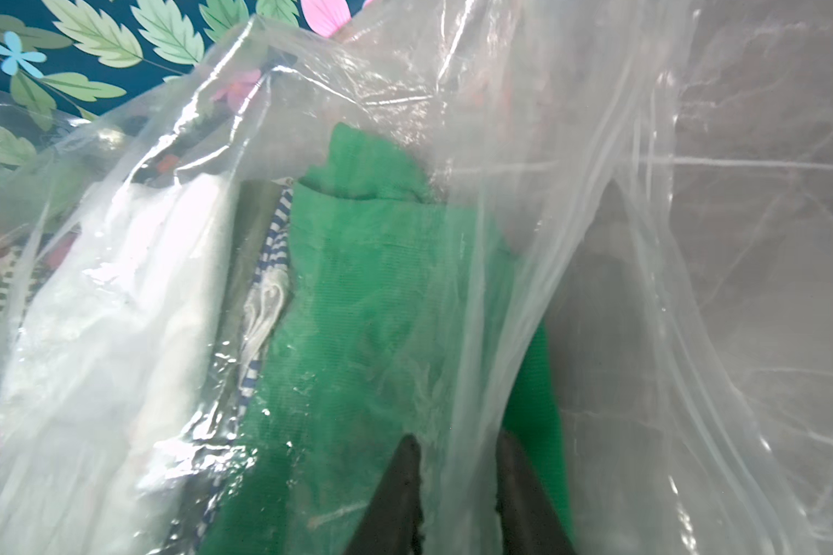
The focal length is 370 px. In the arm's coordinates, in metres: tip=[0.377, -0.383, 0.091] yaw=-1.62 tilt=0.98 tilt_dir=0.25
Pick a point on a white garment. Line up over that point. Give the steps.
White garment: pixel (145, 377)
Going straight down, the gripper lands at: (529, 443)
Error right in the image: about -0.172 m
Error up in the image: about 0.026 m
Image right, in the arm's axes = (cos(yaw), sin(yaw)) = (cos(-1.62), sin(-1.62)) = (-0.049, -0.999)
Image up, in the arm's axes = (-sin(yaw), cos(yaw)) = (0.999, -0.049)
Move = error right * image right + error up * image up = -0.172 * (-0.049, -0.999) + 0.026 * (0.999, -0.049) = (0.034, 0.171) m
New position = tip + move = (0.377, -0.383) + (0.034, 0.171) = (0.411, -0.212) m
Distance to move = sqrt(0.034^2 + 0.171^2) = 0.174 m
Already lined up (within 0.02 m)? 0.174 >= 0.02, so no
